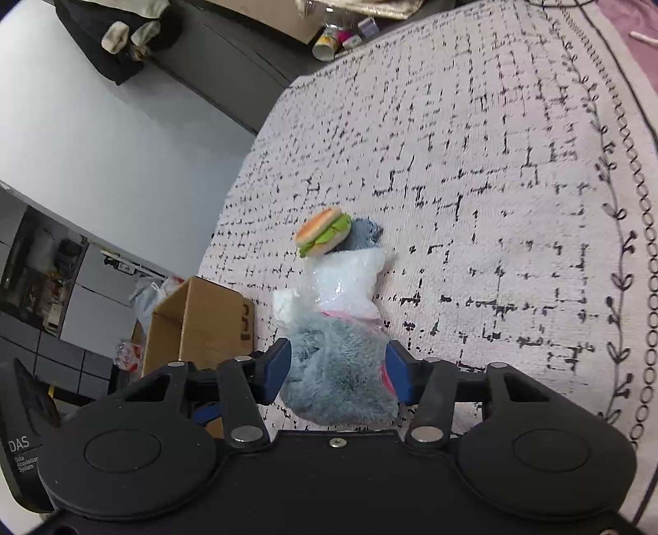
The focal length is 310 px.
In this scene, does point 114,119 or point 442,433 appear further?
point 114,119

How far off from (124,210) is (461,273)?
57.64 inches

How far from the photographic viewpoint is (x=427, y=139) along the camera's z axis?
0.925 feet

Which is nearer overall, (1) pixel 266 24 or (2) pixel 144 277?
(1) pixel 266 24

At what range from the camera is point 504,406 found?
0.06 metres

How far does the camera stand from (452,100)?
27.9 cm

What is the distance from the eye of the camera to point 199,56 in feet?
3.58

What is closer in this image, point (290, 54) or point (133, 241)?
point (290, 54)

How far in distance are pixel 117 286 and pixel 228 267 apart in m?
2.26

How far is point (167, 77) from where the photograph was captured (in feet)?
3.94

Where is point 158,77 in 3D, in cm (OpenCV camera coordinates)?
(-94.1, -101.2, 116.2)

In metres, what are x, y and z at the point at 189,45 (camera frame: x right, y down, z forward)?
(-0.692, -1.051, 1.015)

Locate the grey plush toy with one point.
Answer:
(341, 371)

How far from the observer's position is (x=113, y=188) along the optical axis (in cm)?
110.3

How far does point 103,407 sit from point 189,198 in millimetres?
1569

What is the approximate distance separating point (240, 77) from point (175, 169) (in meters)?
0.56

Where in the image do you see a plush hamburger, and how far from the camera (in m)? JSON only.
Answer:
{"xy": [324, 231], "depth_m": 0.259}

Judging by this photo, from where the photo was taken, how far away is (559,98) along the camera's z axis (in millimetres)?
186

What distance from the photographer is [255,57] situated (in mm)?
1083
